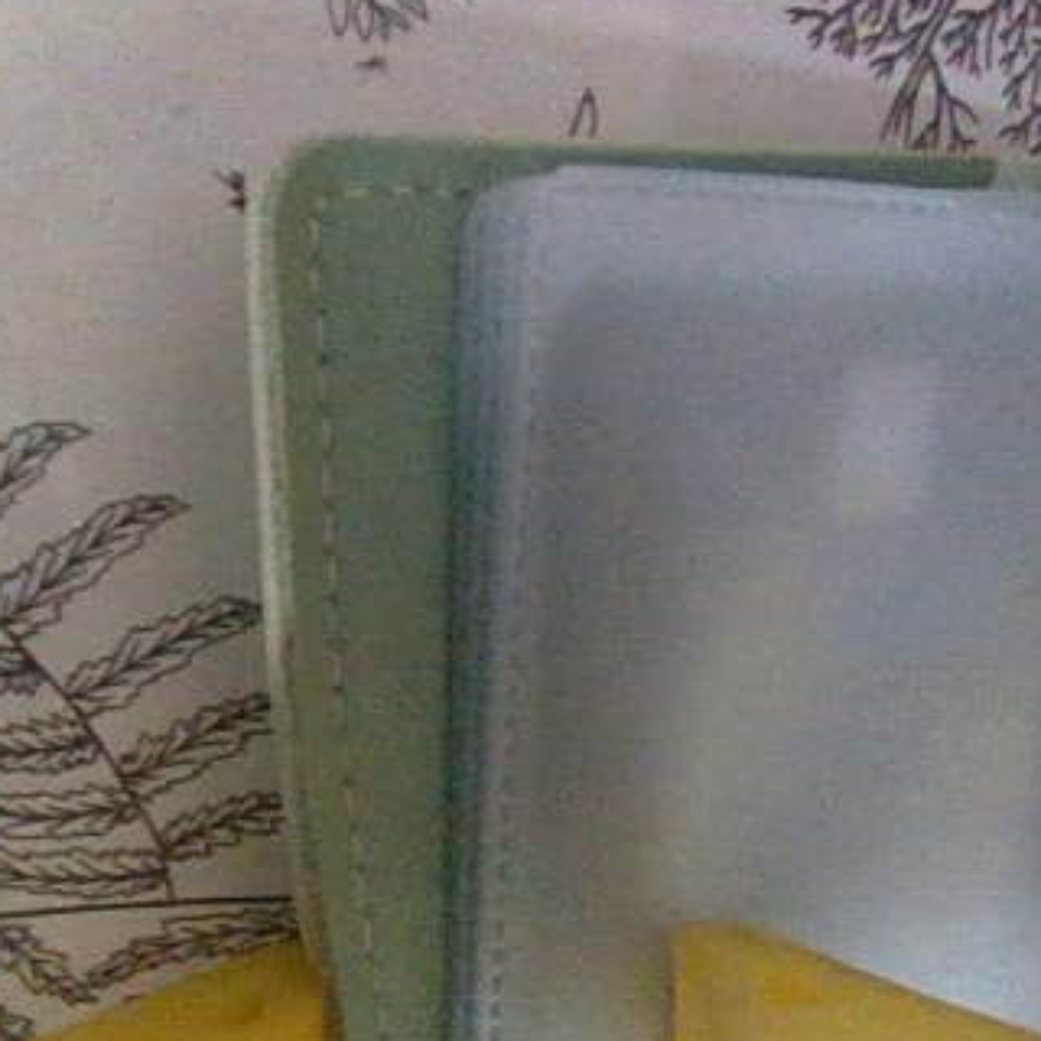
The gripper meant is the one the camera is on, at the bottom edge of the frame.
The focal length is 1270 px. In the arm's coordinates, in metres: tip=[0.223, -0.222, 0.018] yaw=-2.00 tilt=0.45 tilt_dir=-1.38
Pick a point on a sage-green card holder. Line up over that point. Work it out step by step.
Sage-green card holder: pixel (365, 727)
Spot straight below the gripper: (513, 996)
Offset right in the image: about -0.010 m
Offset up in the image: about 0.023 m
Image right, in the arm's axes = (cos(yaw), sin(yaw)) = (cos(-2.00), sin(-2.00)) = (-0.416, -0.909)
Image up, in the arm's axes = (-sin(yaw), cos(yaw)) = (0.909, -0.416)
Move = offset right * image right + offset up * image up = -0.010 * (-0.416, -0.909) + 0.023 * (0.909, -0.416) = (0.025, 0.000) m
New position = tip + move = (0.223, -0.222) + (0.025, 0.000) = (0.248, -0.222) m
Distance to move = sqrt(0.025^2 + 0.000^2) = 0.025 m
Lined up before the move (within 0.02 m)? 0.025 >= 0.02, so no
